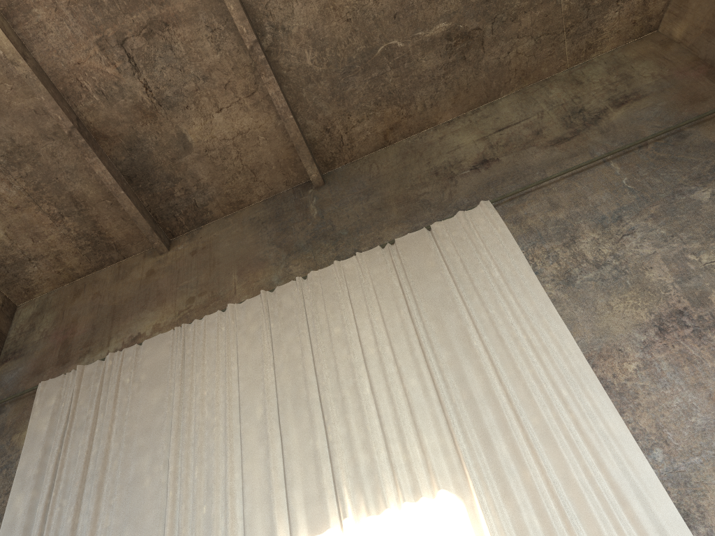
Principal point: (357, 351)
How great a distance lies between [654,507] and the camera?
5.44 metres

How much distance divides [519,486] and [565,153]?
222 inches

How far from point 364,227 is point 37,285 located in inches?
266

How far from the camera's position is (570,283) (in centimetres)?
761

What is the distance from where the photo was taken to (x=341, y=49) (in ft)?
32.4

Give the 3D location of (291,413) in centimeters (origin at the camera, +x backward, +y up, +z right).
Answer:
(-763, -78, -82)

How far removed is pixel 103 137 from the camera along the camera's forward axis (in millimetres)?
10232

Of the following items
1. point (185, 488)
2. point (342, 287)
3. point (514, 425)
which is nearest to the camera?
point (514, 425)

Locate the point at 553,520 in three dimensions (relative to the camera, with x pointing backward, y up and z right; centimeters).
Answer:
(-563, -156, 180)

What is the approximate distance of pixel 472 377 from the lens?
23.0ft

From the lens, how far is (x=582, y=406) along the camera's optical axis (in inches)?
247

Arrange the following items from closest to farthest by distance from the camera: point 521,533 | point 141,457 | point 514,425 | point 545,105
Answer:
point 521,533, point 514,425, point 141,457, point 545,105

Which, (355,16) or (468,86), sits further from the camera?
(468,86)

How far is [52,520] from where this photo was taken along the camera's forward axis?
7.89 m

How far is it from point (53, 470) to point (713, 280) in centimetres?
868

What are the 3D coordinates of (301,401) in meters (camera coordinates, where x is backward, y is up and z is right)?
(-7.71, -0.64, -0.71)

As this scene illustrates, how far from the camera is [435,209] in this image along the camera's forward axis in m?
9.53

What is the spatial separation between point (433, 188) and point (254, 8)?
3824 mm

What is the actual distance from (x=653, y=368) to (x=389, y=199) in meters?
5.23

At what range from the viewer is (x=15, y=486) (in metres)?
8.57

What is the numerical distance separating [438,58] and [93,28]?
5.38 m

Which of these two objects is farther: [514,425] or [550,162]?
[550,162]

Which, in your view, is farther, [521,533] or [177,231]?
[177,231]
